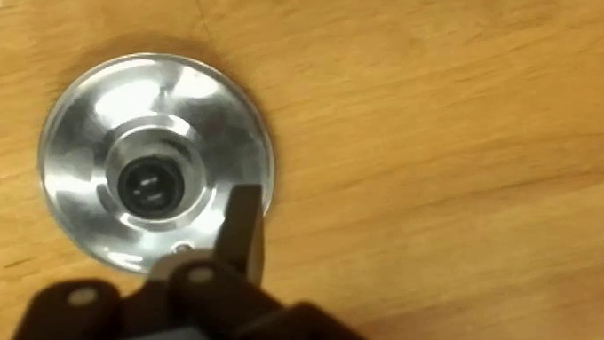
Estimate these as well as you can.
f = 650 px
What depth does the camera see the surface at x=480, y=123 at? 27.2 centimeters
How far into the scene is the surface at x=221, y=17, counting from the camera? 25.5 centimeters
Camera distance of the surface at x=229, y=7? 25.4 centimeters
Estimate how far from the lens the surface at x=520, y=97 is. 27.0 centimeters
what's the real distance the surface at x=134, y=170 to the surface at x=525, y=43 16.3 centimeters
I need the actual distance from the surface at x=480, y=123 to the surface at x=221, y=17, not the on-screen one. 11.6 centimeters
